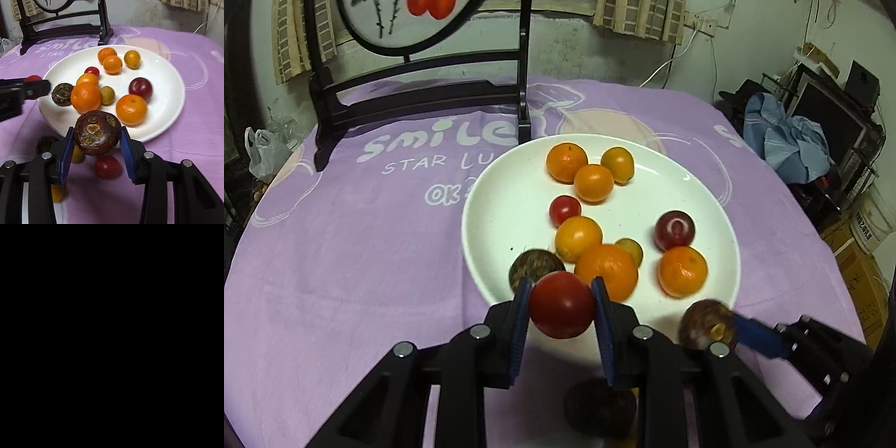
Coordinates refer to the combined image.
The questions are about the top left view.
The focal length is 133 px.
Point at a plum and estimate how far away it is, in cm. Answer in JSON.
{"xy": [140, 88], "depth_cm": 18.4}
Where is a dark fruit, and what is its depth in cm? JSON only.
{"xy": [62, 94], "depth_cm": 21.2}
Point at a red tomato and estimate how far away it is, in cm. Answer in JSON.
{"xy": [108, 166], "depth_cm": 12.6}
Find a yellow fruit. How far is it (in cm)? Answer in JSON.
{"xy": [77, 155], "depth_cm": 14.9}
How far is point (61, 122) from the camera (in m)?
0.187
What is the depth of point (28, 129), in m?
0.198
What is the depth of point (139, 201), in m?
0.110
